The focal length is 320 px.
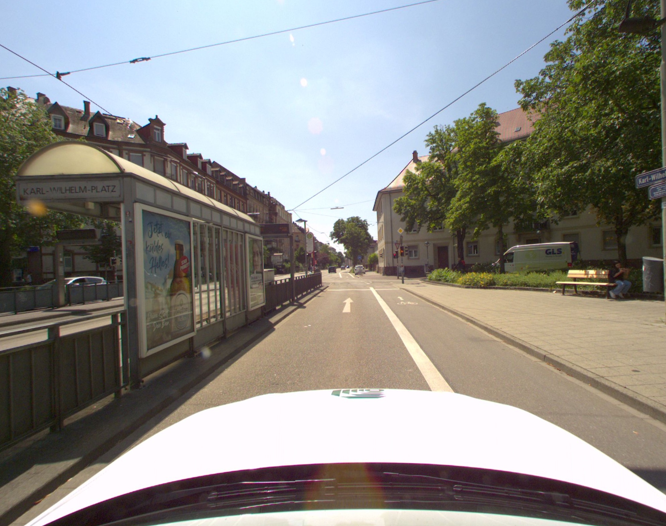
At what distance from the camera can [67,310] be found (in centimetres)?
1394

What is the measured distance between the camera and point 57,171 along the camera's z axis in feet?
14.6

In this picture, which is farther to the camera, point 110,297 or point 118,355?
point 110,297

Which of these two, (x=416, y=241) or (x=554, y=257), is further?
(x=416, y=241)

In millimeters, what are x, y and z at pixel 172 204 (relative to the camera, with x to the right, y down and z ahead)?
(-2344, -853, 4948)

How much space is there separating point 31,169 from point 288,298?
917cm

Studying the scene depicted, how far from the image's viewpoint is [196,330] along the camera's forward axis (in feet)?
17.7

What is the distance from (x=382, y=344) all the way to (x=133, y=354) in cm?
399

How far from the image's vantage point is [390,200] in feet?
129

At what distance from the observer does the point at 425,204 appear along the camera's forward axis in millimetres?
37444

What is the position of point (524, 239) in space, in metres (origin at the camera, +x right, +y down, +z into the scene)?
(19.17, -2.33, 31.16)

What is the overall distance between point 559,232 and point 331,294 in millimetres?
24195

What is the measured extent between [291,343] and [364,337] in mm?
1524

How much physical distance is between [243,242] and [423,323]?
16.1 feet

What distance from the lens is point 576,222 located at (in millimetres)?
27801

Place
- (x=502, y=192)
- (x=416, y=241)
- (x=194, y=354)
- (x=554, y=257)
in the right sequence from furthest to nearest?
(x=416, y=241)
(x=554, y=257)
(x=502, y=192)
(x=194, y=354)

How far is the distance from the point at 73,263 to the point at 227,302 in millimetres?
37532

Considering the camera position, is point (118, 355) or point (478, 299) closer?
point (118, 355)

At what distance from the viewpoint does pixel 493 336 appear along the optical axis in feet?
21.8

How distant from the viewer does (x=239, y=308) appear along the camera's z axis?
26.7ft

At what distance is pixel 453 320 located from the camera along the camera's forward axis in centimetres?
854

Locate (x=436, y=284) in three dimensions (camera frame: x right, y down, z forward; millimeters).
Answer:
(6960, 1422, 21185)

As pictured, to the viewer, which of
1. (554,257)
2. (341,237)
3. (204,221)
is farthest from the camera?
(341,237)
